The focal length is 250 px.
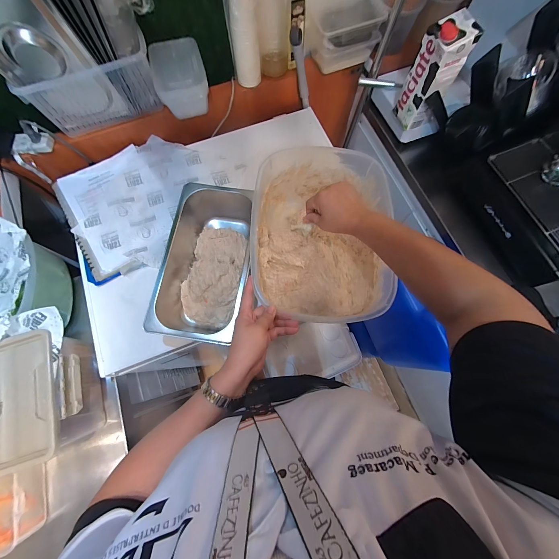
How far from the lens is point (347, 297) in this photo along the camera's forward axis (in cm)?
50.7

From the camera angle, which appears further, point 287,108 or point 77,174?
point 287,108

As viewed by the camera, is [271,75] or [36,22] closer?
[36,22]

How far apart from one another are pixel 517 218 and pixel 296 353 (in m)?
0.800

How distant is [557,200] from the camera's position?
0.583 meters

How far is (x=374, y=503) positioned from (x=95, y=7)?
83.9cm

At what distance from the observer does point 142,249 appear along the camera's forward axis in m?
0.601

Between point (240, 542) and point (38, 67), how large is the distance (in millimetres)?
814

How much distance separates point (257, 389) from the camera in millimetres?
385

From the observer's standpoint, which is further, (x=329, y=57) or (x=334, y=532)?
(x=329, y=57)

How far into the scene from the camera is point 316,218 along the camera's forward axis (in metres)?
0.479

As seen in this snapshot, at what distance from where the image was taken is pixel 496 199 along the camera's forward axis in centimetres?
58.4

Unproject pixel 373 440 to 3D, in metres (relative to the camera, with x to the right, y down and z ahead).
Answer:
(0.077, 0.133, 0.210)

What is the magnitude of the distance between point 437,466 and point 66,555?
330mm

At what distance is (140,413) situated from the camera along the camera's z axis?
2.080 feet

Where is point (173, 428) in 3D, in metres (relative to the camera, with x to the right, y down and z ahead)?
(-0.139, 0.195, 0.335)

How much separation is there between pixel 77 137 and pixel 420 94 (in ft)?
2.759

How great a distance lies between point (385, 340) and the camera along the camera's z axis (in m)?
0.882

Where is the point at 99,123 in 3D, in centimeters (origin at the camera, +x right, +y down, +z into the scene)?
(-45.2, -39.3, 64.2)

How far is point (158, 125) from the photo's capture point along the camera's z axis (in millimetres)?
694

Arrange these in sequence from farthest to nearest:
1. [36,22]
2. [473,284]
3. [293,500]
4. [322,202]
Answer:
[36,22] → [322,202] → [473,284] → [293,500]

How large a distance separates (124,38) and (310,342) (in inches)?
40.72

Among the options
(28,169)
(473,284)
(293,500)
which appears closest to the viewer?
(293,500)
